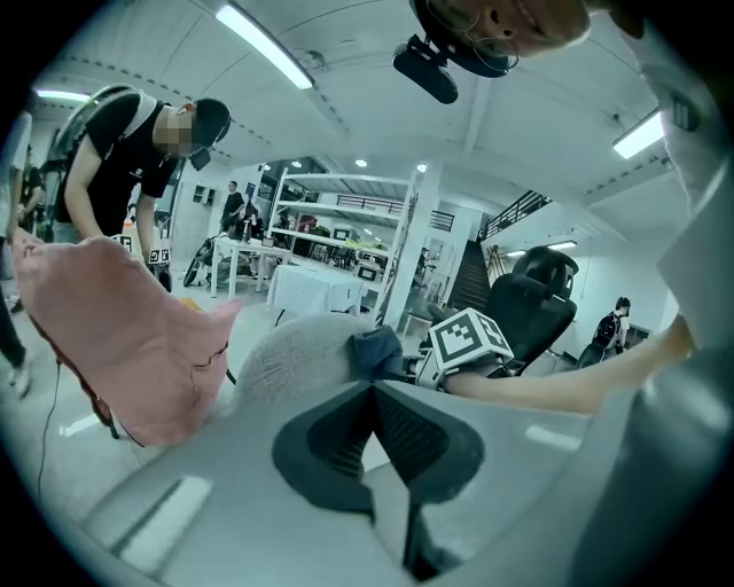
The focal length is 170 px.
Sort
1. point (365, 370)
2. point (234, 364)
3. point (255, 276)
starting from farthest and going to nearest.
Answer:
point (255, 276) → point (234, 364) → point (365, 370)

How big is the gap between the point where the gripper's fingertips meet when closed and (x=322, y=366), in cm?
18.1

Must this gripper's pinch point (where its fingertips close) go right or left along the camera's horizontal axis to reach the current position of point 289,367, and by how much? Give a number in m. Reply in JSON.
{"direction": "left", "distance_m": 0.115}

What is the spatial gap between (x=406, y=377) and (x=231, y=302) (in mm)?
708

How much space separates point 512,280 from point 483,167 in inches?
95.43

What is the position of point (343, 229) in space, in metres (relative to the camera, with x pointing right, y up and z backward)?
(-0.327, 0.861, -2.174)

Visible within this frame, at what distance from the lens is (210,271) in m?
1.930

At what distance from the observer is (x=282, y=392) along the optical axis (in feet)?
0.667

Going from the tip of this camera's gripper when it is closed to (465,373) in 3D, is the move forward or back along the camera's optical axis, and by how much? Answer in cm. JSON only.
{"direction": "forward", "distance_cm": 7.6}

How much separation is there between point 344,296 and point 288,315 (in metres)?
0.832

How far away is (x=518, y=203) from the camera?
12.362 feet

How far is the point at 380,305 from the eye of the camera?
1.997m

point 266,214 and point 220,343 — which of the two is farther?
point 266,214

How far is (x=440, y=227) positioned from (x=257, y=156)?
670.2 centimetres

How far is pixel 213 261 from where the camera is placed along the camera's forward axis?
5.503 ft

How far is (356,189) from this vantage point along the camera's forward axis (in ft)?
7.450

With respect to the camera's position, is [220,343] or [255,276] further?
[255,276]

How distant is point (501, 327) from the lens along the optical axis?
1.949 ft

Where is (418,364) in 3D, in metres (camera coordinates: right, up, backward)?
(0.073, -0.101, -0.240)

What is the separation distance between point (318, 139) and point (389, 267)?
2.717 m

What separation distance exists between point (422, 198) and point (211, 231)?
4800 millimetres

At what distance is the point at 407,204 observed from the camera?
5.648 feet

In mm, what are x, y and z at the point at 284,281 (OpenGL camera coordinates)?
(-720, 122, -1409)

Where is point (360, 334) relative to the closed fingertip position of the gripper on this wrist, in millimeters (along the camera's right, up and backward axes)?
(-22, -17, -201)

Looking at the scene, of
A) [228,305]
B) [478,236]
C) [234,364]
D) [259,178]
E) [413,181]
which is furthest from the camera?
[478,236]

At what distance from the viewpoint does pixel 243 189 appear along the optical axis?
3974 millimetres

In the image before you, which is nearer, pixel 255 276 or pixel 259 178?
pixel 255 276
